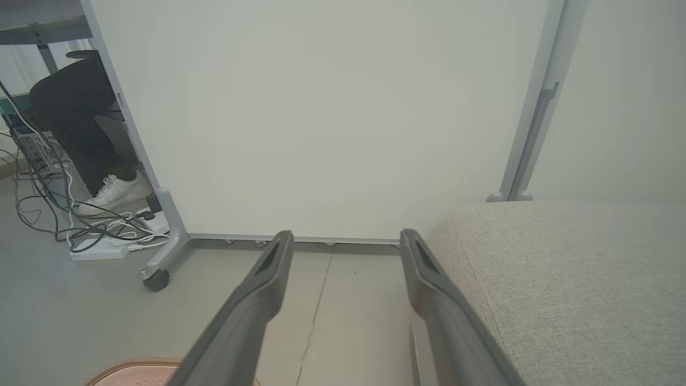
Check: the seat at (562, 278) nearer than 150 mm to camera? no
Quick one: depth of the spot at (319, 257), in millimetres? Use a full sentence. The depth of the spot at (319, 257) is 866 mm.
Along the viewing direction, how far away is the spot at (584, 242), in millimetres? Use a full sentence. From the viewpoint of this photo, the spot at (584, 242) is 303 mm away.
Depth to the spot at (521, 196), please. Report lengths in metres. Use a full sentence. The spot at (521, 196) appears at a camera distance of 0.691 m.
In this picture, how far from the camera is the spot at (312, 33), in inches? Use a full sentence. The range from the camera to the spot at (312, 33) is 21.5 in.
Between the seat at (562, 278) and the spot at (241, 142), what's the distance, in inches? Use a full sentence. The vector from the seat at (562, 278) to the spot at (241, 142) has a length of 27.2 in.
